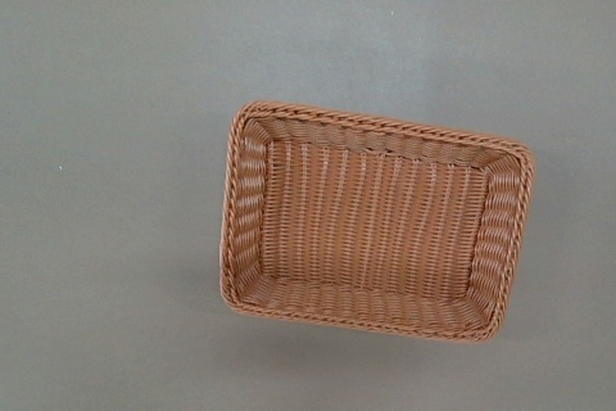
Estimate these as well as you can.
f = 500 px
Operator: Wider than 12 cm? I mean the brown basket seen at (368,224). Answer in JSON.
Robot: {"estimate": true}
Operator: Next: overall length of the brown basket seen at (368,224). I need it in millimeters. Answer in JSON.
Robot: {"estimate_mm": 339}
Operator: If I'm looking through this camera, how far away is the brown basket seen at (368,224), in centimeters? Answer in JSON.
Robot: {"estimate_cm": 62.3}
